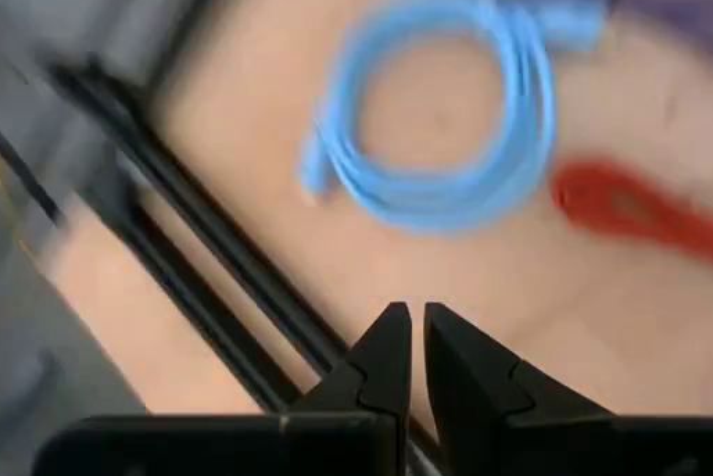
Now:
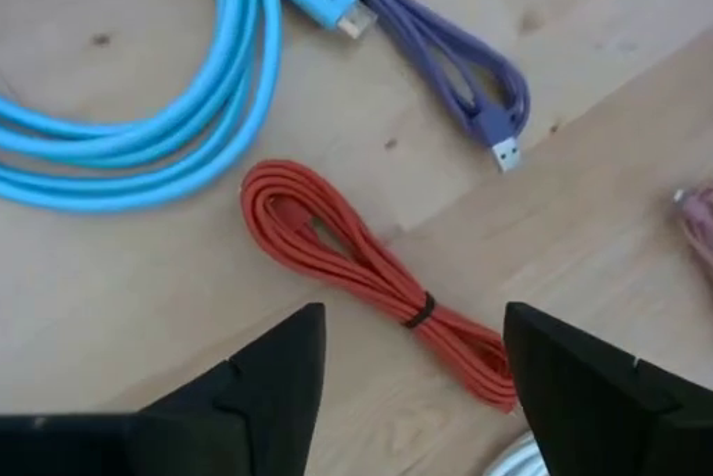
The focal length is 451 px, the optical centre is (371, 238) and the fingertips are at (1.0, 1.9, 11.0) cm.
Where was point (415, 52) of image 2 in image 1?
[674, 32]
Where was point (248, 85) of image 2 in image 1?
[536, 120]
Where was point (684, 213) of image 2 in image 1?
out of view
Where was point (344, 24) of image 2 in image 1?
[599, 45]
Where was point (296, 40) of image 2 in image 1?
[563, 71]
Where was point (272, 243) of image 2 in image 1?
[583, 221]
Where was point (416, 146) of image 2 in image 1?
[697, 107]
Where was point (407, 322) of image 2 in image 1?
out of view
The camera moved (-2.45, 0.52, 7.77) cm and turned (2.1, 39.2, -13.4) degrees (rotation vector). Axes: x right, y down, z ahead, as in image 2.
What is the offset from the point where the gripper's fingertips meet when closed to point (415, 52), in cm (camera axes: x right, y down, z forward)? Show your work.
In image 1: (674, 32)
Lens distortion: small
Corrected for the turn = (674, 32) rotated by (-2.1, -39.2, 13.4) degrees = (359, 116)
Parallax in y = 116 - 52 = 64 px
Pixels from centre = 116 - 238 = -122 px
Depth = (focal length * move down - pixels from centre * move ahead) / parallax = (451 * 0.52 - (-122) * 7.77) / 64 = (234.52 - (-947.94)) / 64 = 1182.46 / 64 = 18.5 cm
Right of the camera = (x - centre x) * depth / focal length = (415 - 371) * 18.5 / 451 = 1.8 cm
Down from the camera = (y - centre y) * depth / focal length = (52 - 238) * 18.5 / 451 = -7.6 cm
From the fingertips = (right, down, depth) - fingertips = (1.8, -7.6, 18.5) - (1.0, 1.9, 11.0) = (0.8, -9.5, 7.5) cm
If I closed now, would that point be between the fingertips? no
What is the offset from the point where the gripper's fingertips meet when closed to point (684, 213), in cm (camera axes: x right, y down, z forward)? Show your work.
In image 1: out of view, so can't triangulate
Estimated depth: about 23.3 cm
Right of the camera: about 16.4 cm
Down from the camera: about -1.4 cm
From the fingertips = (right, down, depth) - fingertips = (16.4, -1.4, 23.3) - (1.0, 1.9, 11.0) = (15.4, -3.3, 12.3) cm
If I closed now, would that point be between the fingertips? no
